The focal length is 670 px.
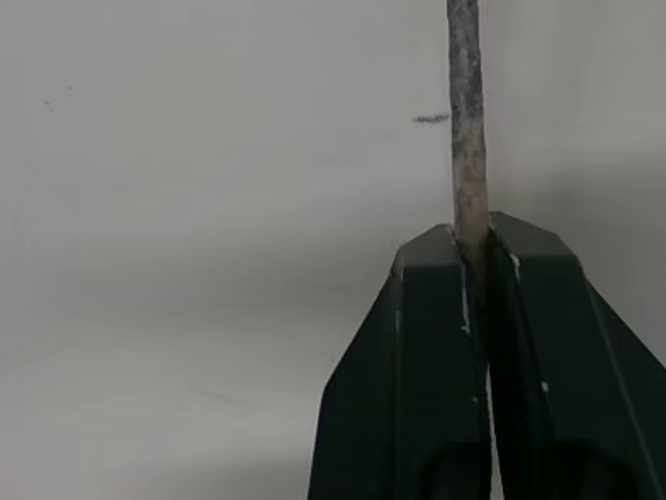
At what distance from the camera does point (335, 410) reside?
68 mm

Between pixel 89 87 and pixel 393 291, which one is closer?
pixel 393 291

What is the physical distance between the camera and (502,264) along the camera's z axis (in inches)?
3.14

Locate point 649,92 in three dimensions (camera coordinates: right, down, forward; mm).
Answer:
(53, -26, 103)

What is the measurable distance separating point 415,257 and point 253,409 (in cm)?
5.3

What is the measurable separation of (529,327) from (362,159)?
54 millimetres

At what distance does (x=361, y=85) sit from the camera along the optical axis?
11.4 cm

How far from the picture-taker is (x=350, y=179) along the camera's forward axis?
0.11m

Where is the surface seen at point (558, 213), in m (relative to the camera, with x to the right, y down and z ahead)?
(0.036, -0.006, 0.104)

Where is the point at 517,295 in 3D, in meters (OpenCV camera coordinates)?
(0.020, 0.005, 0.071)

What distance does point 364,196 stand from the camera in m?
0.11

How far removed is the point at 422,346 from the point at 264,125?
6.3 cm

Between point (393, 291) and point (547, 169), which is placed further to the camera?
point (547, 169)

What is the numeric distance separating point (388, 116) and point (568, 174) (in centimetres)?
3.2

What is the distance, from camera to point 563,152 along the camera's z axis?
105mm

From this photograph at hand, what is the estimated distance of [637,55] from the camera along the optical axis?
104mm

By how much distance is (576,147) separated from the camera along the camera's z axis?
10.5 cm

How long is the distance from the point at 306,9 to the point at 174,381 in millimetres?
70

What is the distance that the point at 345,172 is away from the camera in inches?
4.50
